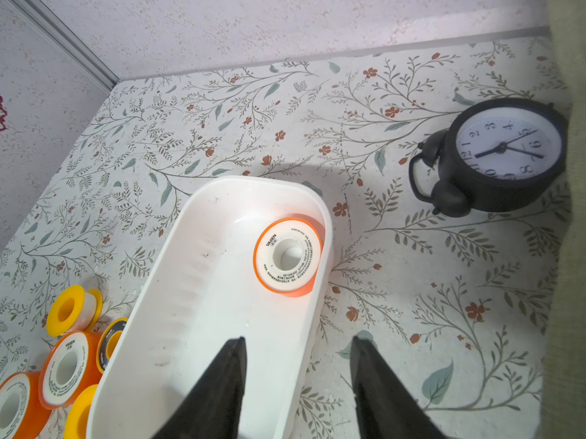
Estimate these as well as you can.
Q1. Along the image's horizontal, which way should someone push the alarm clock to move it toward the yellow spool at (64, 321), right or left?
[1] right
[2] left
A1. [2]

Q2. Which side of the alarm clock do I put my fingers on to slide it closer to the gripper, left or right, in the camera view?
[1] right
[2] left
A2. [1]

Q3. Pulled directly away from the camera, would the yellow spool lead the way ahead of the alarm clock?
[1] yes
[2] no
A3. [1]

Q4. Measuring in pixels up from the bottom edge of the photo, is the alarm clock at a greater height than the yellow spool?
[1] no
[2] yes
A4. [2]

Q5. Were the two exactly the same model, which would appear tinier in this gripper's view, the alarm clock or the yellow spool?
[1] the yellow spool
[2] the alarm clock
A5. [1]

Q6. Which way should a virtual pan shift the view, right or left, so that the yellow spool drifts toward the centre?
[1] left
[2] right
A6. [1]

